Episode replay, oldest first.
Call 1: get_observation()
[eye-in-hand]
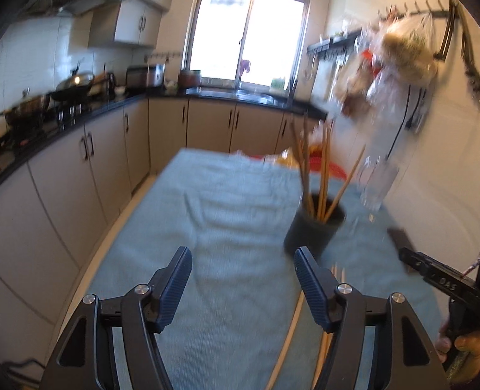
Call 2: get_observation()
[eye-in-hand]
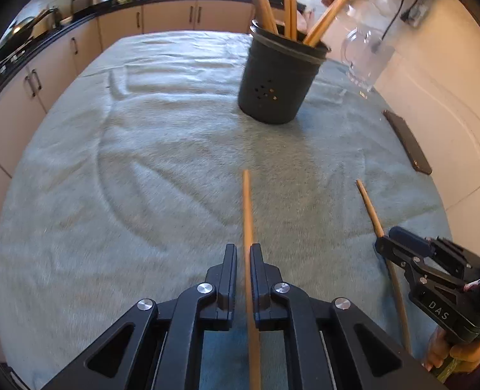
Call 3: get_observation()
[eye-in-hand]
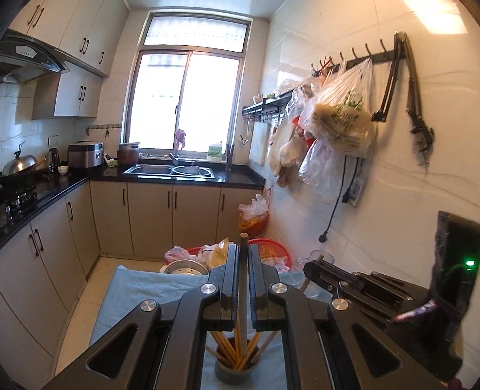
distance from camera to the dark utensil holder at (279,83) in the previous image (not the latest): 16.1 cm
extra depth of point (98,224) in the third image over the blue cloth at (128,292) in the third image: 89.7 cm
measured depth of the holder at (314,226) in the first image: 26.9 cm
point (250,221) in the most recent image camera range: 135.2 cm
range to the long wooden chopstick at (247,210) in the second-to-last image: 15.0 cm
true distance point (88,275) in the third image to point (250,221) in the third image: 142.6 cm
